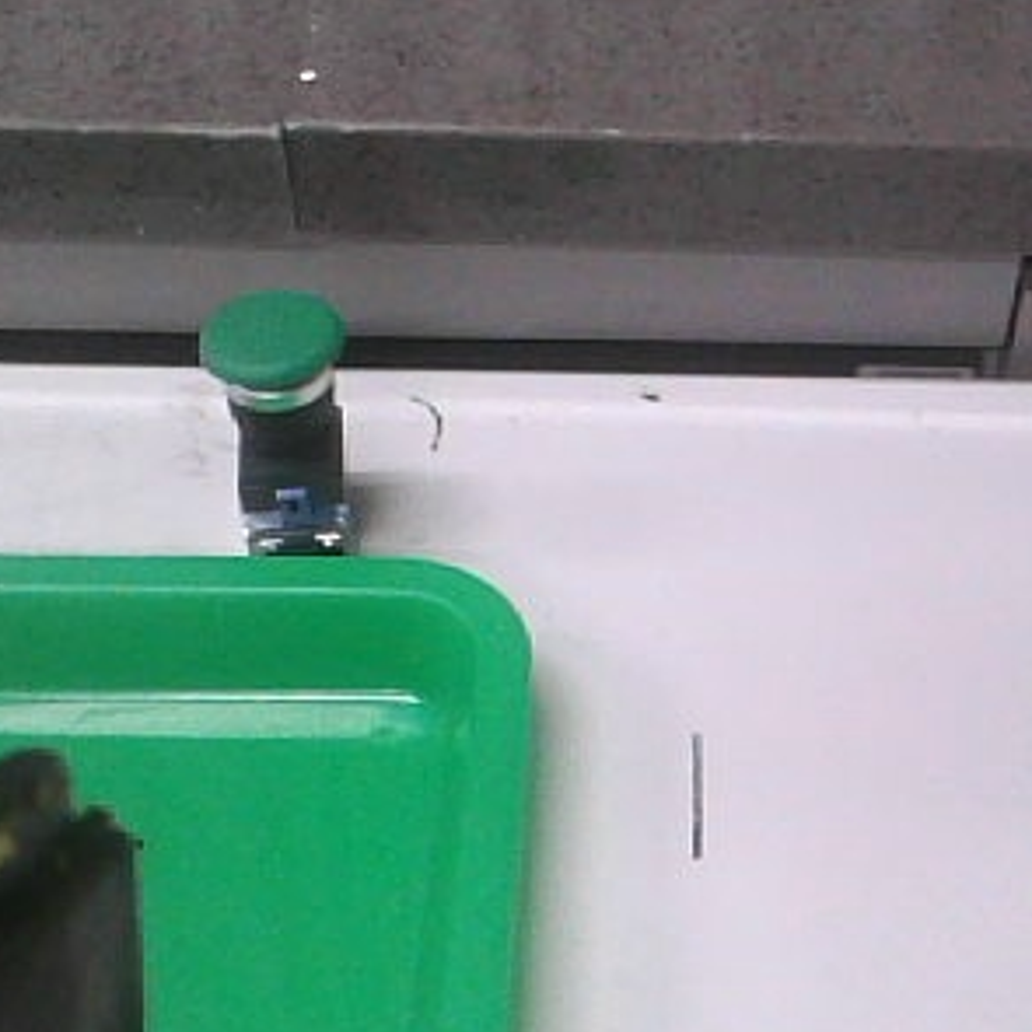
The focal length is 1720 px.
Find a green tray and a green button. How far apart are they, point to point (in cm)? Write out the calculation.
Green tray: at (302, 729), depth ≈ 45.0 cm
Green button: at (271, 341), depth ≈ 45.6 cm
Gap across the image ≈ 10.2 cm
Depth gap = 45.6 − 45.0 = 0.6 cm
Distance = √(gap across the image² + depth gap²) = √(10.2² + 0.6²) = 10.2 cm
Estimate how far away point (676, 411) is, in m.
0.551
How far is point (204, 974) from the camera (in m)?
0.395
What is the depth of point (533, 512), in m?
0.515
